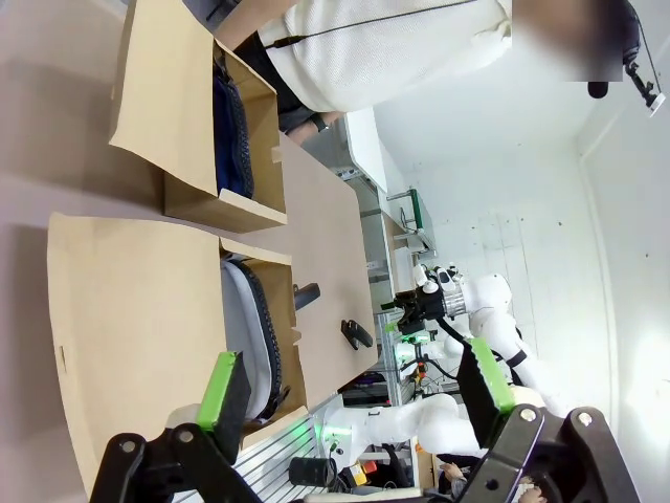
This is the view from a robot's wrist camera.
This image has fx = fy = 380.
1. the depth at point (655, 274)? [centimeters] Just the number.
228.1
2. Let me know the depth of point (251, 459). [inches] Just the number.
29.1
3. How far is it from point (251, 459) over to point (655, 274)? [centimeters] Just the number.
319.2
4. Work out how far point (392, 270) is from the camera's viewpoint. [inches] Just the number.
84.0
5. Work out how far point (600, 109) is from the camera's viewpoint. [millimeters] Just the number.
2661
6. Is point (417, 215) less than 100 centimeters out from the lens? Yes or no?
No
